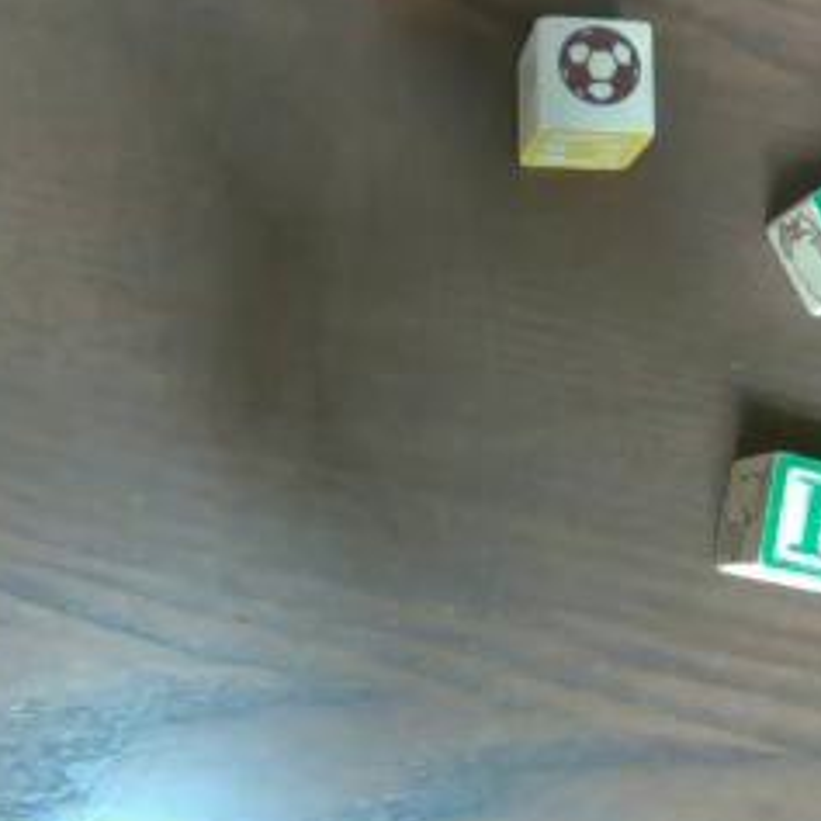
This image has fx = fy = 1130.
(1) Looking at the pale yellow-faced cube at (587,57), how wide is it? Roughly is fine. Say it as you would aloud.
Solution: three centimetres
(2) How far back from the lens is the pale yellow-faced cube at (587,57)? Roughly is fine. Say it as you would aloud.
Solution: twenty-eight centimetres
